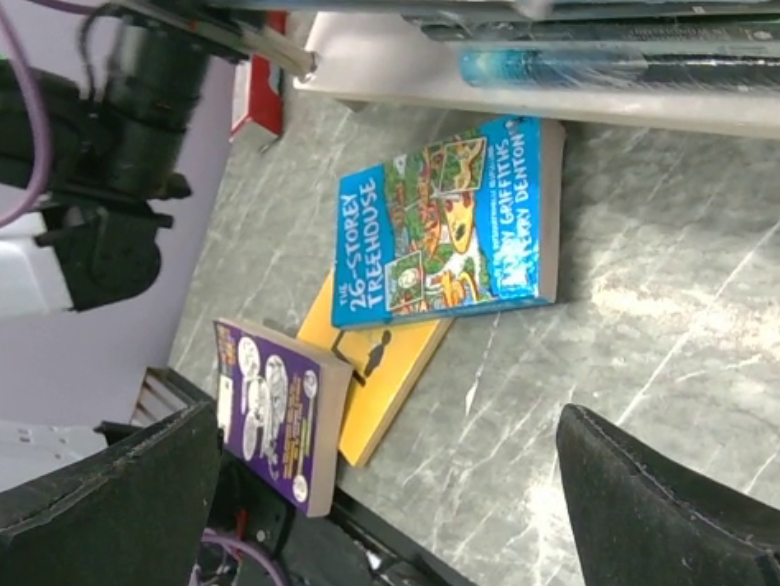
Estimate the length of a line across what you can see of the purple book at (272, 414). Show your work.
True span ≈ 13.5 cm
Edges: (263, 479), (285, 336)
Apparent span = √((285 − 263)² + (479 − 336)²) = 145 px
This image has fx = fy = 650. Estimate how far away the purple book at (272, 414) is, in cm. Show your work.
Depth = focal length × true span / apparent span = 650 × 13.5 / 145 = 60.5 cm
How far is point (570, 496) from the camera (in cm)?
13.9
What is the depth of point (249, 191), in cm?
76.9
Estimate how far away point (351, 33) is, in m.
0.551
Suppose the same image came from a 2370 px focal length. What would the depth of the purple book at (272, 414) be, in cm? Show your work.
Depth = focal length × true span / apparent span = 2370 × 13.5 / 145 = 220.7 cm
